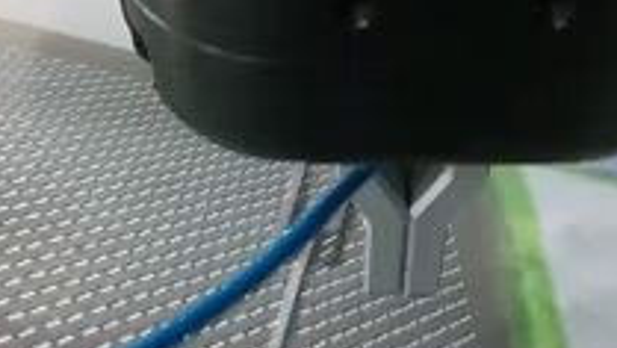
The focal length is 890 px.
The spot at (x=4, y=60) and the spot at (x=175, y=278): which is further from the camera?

the spot at (x=4, y=60)

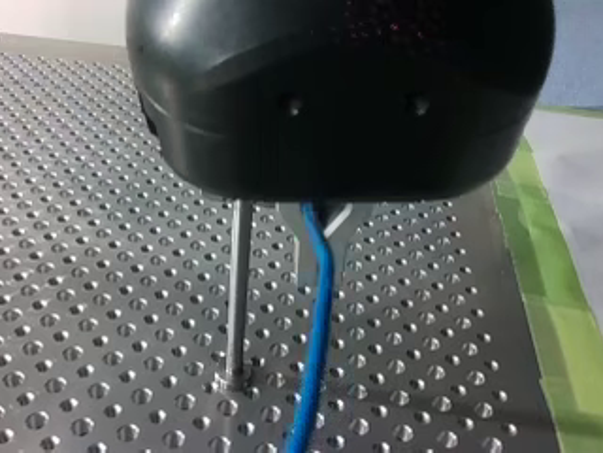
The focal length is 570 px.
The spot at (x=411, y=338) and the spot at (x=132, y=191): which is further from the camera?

the spot at (x=132, y=191)

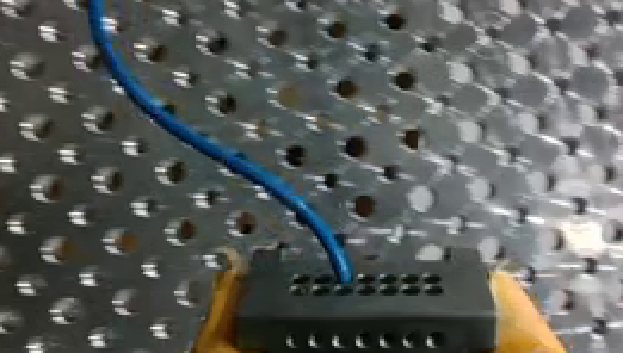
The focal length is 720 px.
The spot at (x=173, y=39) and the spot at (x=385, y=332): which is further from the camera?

the spot at (x=173, y=39)

